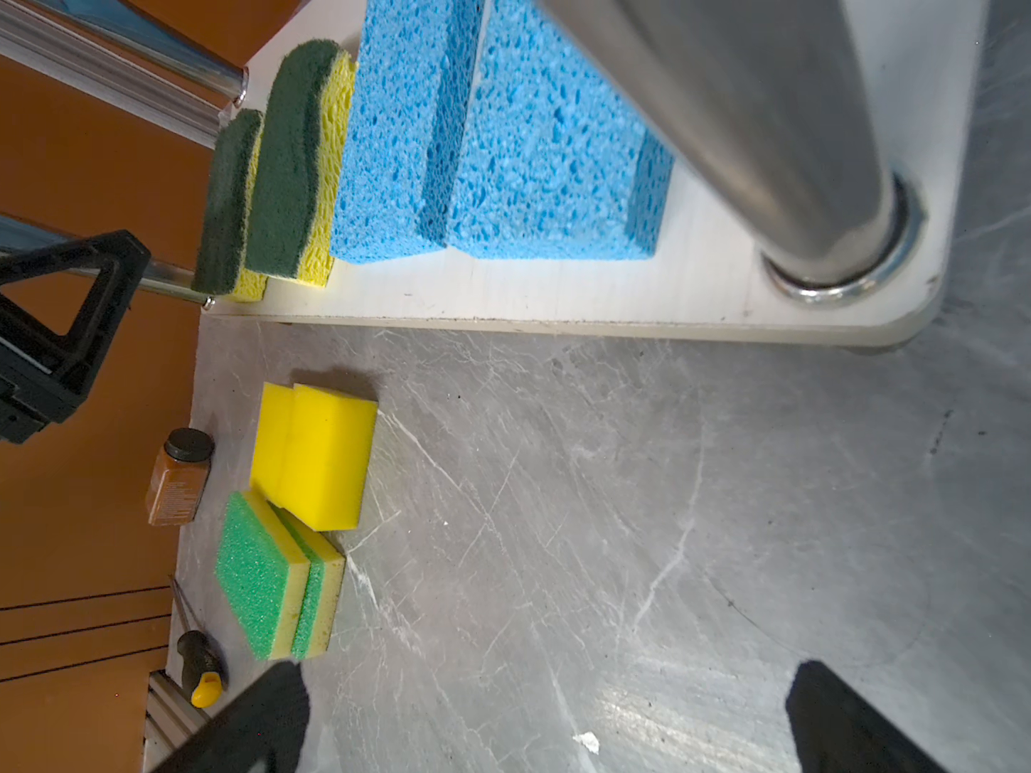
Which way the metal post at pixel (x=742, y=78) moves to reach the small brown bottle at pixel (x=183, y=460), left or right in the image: left.
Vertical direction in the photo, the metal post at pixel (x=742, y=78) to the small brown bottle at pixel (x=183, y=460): down.
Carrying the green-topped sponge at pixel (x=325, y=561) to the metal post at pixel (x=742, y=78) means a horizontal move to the right in the frame.
